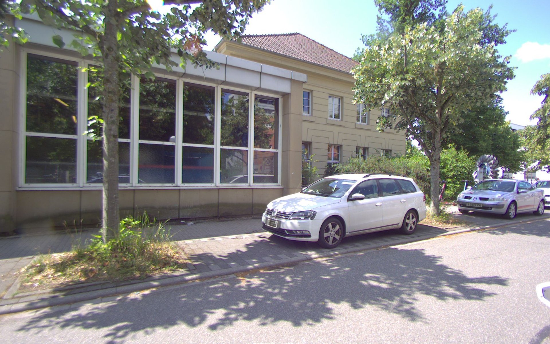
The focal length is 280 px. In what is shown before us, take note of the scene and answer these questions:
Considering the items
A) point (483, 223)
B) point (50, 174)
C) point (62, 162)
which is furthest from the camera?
point (483, 223)

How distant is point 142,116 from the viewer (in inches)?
926

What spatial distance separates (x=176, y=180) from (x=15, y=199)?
3505mm

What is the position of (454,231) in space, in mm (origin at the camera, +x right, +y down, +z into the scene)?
(4807, 1500, 7658)

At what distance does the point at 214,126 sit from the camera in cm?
883

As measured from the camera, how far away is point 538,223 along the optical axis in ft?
30.5

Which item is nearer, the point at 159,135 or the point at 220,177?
the point at 220,177

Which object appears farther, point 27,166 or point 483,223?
point 483,223

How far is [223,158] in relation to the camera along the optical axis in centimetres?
1017

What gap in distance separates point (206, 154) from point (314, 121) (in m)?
9.58

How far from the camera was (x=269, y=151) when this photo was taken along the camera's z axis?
34.5 ft

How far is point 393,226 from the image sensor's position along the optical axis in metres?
6.96

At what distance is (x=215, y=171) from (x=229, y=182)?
1416 mm

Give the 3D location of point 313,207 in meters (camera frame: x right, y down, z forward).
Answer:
(0.73, 0.64, 5.59)

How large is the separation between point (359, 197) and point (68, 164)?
7261 mm

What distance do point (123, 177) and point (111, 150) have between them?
3.57 m

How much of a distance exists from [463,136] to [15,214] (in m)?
32.4

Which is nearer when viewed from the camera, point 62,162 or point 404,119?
point 62,162

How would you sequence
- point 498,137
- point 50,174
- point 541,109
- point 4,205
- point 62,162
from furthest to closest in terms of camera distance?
1. point 498,137
2. point 541,109
3. point 50,174
4. point 62,162
5. point 4,205

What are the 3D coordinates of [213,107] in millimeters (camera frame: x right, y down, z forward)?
(-1995, -1996, 8830)

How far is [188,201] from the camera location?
830 centimetres

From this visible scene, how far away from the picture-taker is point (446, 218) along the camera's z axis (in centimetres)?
900

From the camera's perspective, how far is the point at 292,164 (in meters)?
9.76
